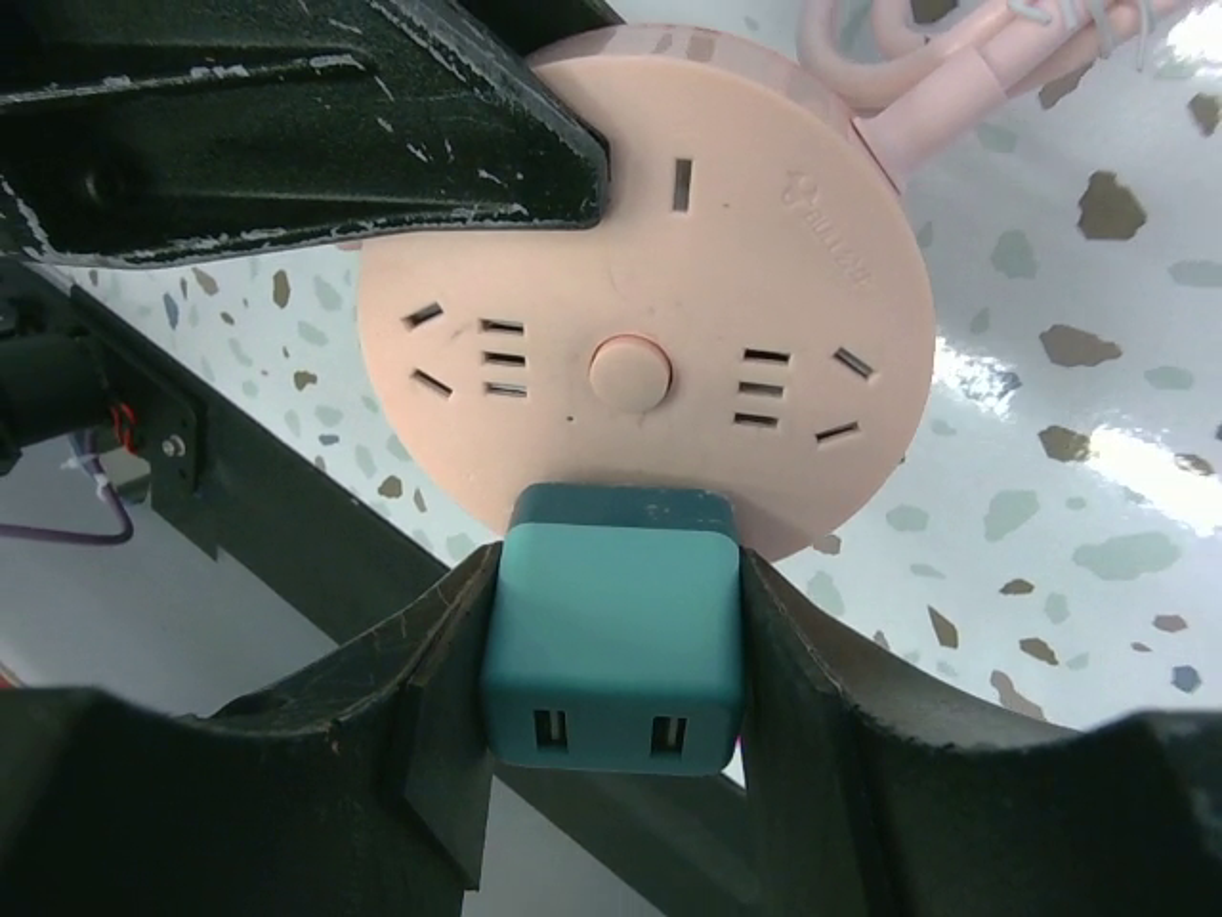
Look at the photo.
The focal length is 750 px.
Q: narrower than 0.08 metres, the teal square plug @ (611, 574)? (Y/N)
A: Y.
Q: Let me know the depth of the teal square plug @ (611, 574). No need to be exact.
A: 12 centimetres.
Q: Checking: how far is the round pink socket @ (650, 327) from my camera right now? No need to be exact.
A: 13 centimetres.
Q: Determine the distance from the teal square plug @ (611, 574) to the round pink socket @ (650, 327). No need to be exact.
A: 4 centimetres.
